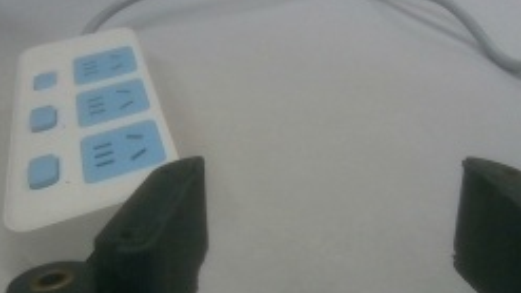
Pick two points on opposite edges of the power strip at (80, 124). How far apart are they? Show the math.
Real span ≈ 6.9 cm
Edge pixels: (9, 146), (157, 101)
Span in pixels = √((157 - 9)² + (146 - 101)²) = 155 px
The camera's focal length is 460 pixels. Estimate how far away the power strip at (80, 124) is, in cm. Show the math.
Depth = focal length · real span / span in pixels = 460 · 6.9 / 155 = 20.5 cm
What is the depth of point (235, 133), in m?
0.256
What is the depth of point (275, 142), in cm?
24.9
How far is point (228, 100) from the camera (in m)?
0.281
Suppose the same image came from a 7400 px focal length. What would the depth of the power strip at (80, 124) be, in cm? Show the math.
Depth = focal length · real span / span in pixels = 7400 · 6.9 / 155 = 329.4 cm
